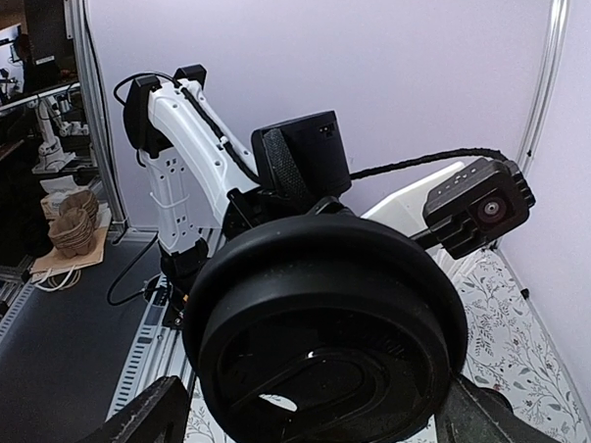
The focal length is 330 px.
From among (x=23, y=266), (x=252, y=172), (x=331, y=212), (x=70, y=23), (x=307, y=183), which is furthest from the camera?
(x=23, y=266)

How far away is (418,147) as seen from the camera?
2.309 ft

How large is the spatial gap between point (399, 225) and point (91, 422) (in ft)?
1.84

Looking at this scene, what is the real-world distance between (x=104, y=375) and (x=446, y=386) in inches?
23.68

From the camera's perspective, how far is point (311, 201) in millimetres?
225

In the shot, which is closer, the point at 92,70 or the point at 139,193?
the point at 92,70

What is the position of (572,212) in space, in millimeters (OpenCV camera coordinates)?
(573, -21, 525)

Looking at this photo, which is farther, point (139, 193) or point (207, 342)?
point (139, 193)

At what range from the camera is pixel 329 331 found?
7.8 centimetres

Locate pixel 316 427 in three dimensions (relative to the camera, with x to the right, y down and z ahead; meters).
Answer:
(0.006, 0.062, 0.088)

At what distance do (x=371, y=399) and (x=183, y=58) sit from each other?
2.271 ft

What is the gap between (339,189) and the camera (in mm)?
231

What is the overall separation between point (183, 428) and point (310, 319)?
60 mm

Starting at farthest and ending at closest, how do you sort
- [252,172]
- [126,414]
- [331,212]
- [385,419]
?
[252,172] → [331,212] → [385,419] → [126,414]

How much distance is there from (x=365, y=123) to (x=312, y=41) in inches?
8.05

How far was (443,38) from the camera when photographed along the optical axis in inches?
22.11

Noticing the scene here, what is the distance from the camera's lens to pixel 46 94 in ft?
3.13

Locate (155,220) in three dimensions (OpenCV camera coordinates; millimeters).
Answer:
(-369, -4, 829)

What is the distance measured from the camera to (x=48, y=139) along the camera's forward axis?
41.79 inches

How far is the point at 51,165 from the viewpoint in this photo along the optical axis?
3.563 ft

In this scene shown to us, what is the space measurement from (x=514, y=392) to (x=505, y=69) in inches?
26.05

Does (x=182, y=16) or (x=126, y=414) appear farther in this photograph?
(x=182, y=16)

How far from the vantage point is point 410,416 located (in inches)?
3.37
